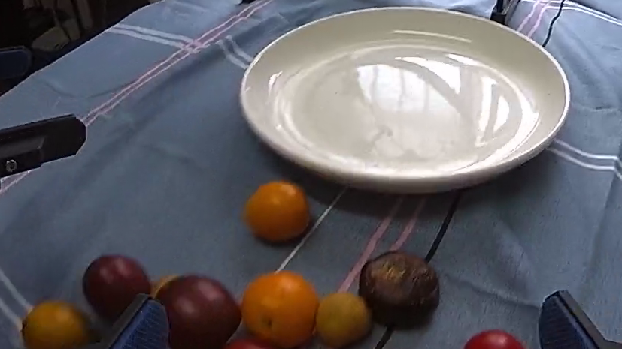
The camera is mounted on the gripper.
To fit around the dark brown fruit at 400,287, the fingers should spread 0.039 metres.
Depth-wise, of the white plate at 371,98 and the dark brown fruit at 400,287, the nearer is the dark brown fruit.
